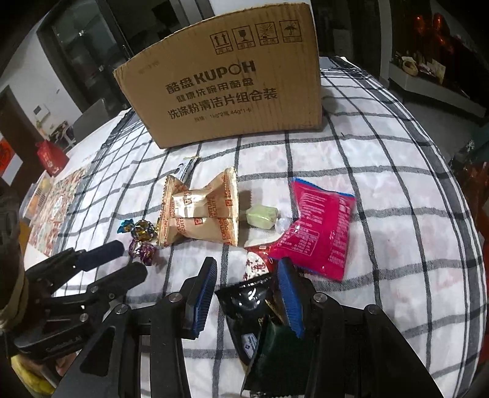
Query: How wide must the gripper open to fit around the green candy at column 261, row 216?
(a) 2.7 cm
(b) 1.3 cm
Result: (a)
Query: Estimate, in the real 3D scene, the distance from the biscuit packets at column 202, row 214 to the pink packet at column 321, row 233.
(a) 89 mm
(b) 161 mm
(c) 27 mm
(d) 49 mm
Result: (a)
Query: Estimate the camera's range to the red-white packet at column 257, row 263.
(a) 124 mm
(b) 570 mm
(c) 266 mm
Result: (a)
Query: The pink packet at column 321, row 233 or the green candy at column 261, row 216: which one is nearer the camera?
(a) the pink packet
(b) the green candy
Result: (a)
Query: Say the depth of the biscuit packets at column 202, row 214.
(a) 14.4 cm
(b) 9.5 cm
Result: (a)
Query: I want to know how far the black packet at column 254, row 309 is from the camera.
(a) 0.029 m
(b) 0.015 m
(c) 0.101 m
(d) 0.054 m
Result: (c)
